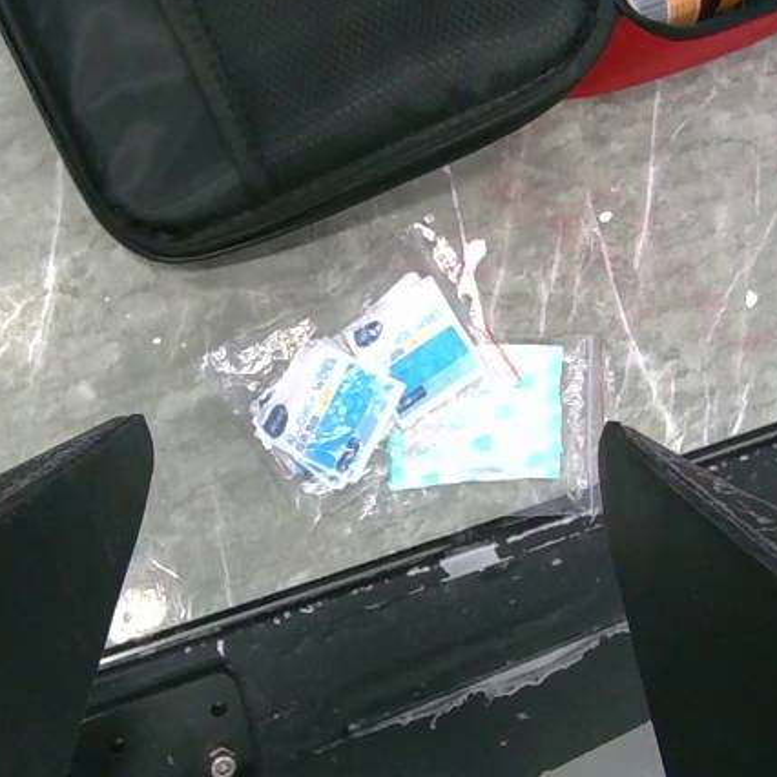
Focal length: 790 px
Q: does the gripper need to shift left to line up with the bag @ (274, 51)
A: Yep.
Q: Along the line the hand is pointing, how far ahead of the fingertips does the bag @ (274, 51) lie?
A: Around 0.192 m to go.
